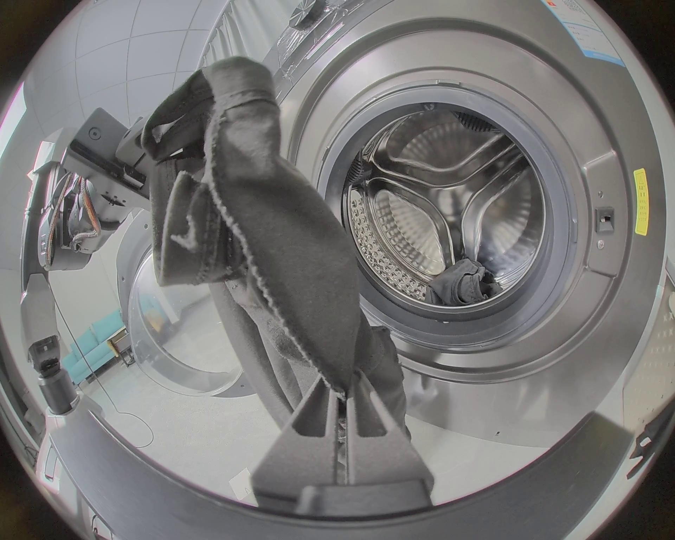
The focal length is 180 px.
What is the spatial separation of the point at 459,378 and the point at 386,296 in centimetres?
18.8

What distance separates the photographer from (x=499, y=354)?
17.5 cm

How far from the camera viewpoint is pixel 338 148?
0.655ft

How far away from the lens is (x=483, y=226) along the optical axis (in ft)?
1.142

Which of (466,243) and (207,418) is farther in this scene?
(207,418)

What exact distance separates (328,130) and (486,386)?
43.0 centimetres

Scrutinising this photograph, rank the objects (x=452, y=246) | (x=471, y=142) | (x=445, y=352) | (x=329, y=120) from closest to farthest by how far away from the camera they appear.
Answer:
(x=329, y=120)
(x=445, y=352)
(x=471, y=142)
(x=452, y=246)

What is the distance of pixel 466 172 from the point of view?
321mm

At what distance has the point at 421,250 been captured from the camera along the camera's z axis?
1.608 ft

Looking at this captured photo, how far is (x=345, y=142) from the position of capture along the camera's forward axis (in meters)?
0.189

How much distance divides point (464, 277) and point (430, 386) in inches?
8.44

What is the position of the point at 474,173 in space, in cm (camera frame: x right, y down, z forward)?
(29.2, -20.6, 30.8)

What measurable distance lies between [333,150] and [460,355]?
33.2 centimetres

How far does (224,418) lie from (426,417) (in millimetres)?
729

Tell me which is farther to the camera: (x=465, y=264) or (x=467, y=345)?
(x=465, y=264)

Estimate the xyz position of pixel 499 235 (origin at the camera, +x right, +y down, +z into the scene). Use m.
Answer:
(0.365, -0.079, 0.328)

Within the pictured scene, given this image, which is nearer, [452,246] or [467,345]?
[467,345]

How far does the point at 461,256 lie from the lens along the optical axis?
411 mm

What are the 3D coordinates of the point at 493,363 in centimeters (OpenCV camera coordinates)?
(21.2, 12.9, 18.7)

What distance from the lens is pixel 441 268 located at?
467mm

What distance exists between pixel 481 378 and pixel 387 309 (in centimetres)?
18.5

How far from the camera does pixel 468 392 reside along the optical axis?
0.754ft

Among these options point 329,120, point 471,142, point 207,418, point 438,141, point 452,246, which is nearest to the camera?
point 329,120
